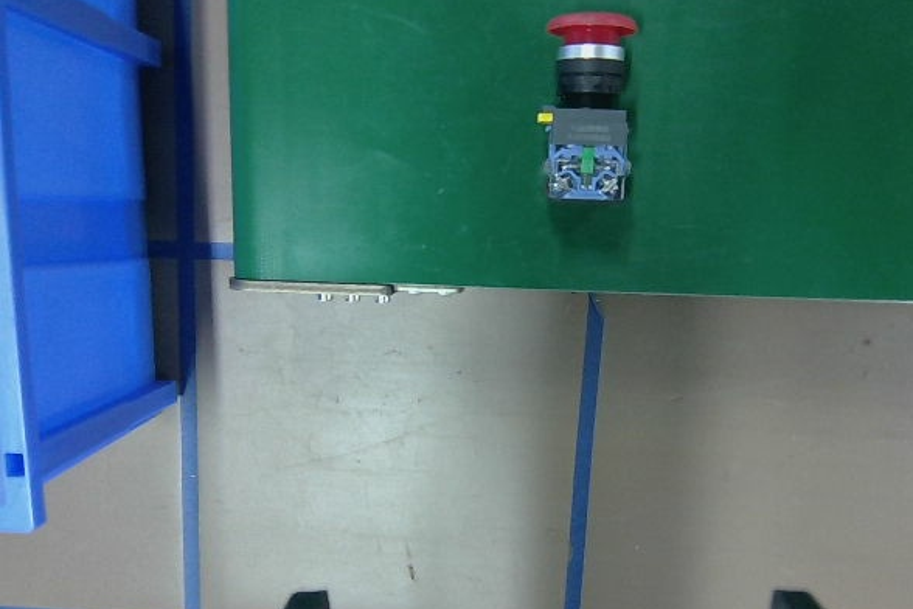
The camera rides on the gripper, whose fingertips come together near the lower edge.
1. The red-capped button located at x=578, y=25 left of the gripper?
no
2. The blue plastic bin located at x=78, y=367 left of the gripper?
yes
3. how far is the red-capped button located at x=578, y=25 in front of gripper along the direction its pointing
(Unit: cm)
17.9 cm
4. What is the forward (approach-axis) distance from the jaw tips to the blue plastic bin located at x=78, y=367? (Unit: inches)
7.4 in
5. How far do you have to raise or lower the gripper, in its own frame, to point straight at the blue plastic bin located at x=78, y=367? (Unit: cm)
up 2.6 cm
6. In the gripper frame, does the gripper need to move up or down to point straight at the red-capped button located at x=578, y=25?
up
